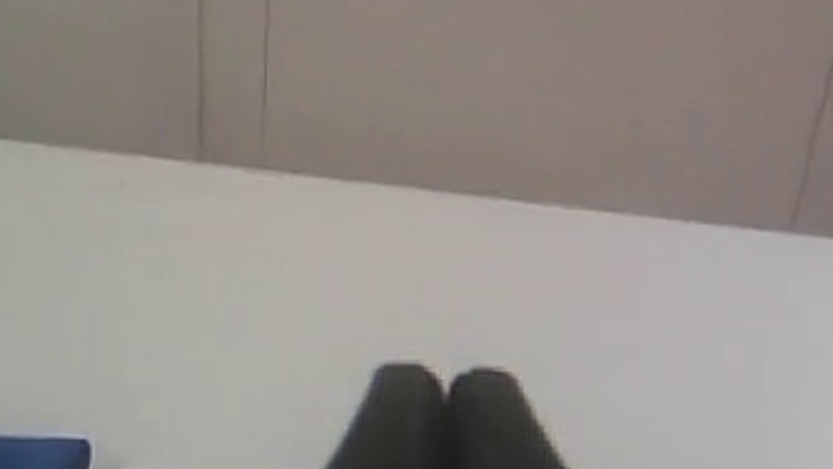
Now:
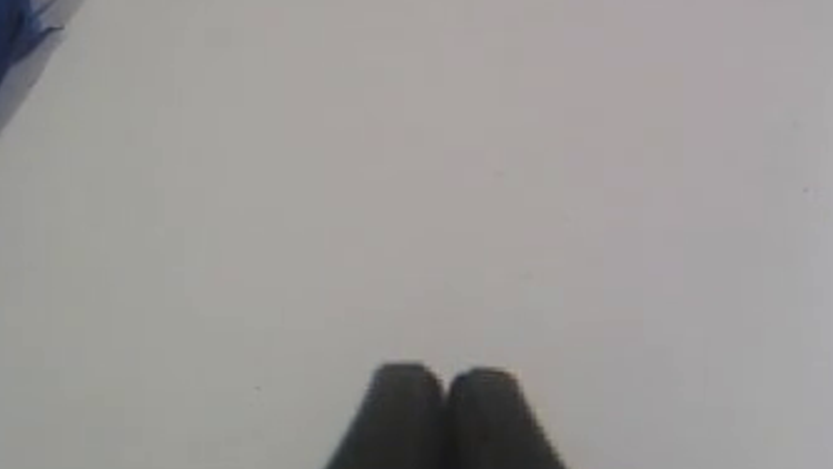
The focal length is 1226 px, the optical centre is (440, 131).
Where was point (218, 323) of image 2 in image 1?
out of view
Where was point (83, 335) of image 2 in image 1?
out of view
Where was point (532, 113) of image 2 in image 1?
out of view
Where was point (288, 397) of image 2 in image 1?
out of view
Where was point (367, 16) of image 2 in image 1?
out of view
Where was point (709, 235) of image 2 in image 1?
out of view
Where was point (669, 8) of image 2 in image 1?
out of view
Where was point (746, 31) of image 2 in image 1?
out of view
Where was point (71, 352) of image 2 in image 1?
out of view
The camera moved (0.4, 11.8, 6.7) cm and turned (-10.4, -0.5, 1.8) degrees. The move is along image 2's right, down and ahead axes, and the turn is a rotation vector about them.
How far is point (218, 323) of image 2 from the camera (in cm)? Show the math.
Same point in image 1: out of view, so can't triangulate
Depth ≈ 34.1 cm
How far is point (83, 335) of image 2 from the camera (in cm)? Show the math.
Same point in image 1: out of view, so can't triangulate
Depth ≈ 33.5 cm
